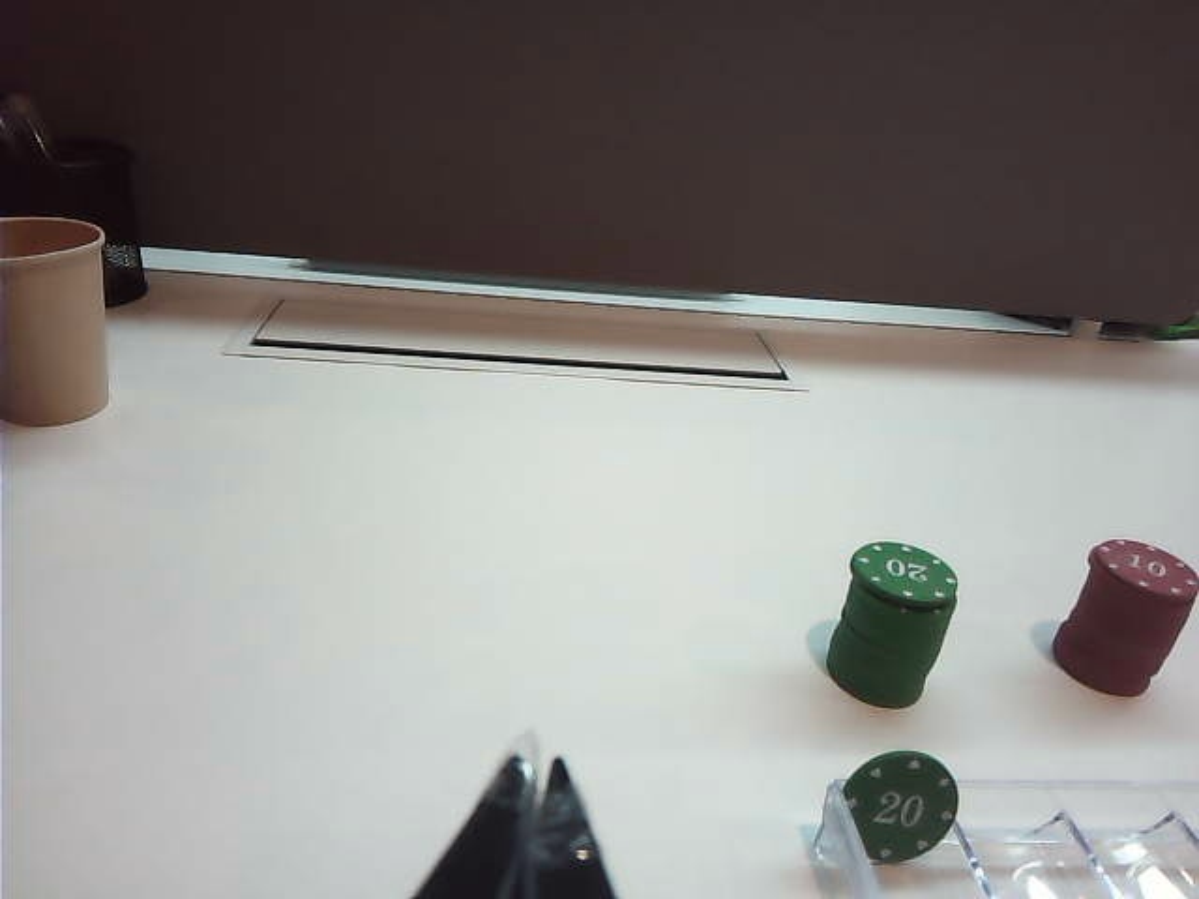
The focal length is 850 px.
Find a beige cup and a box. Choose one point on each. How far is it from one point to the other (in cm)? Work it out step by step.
Beige cup: pixel (51, 319), depth ≈ 42.1 cm
Box: pixel (1048, 853), depth ≈ 28.3 cm
Offset in the image plane ≈ 46.5 cm
Depth offset = 42.1 - 28.3 = 13.8 cm
Distance = √(offset in the image plane² + depth offset²) = √(46.5² + 13.8²) = 48.5 cm
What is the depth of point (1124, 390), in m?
0.673
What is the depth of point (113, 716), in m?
0.290
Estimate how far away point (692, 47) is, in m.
0.610
